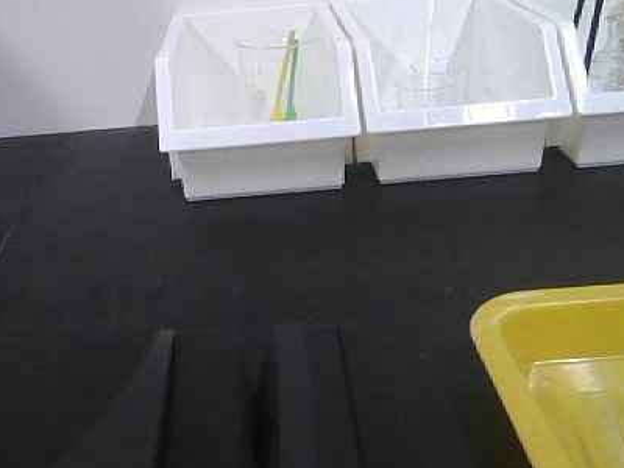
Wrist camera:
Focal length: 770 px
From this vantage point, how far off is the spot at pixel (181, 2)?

763 mm

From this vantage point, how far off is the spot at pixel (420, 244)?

552 mm

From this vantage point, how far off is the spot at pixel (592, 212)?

582 mm

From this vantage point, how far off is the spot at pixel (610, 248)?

533 mm

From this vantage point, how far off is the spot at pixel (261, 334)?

459 mm

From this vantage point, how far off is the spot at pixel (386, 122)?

594 mm

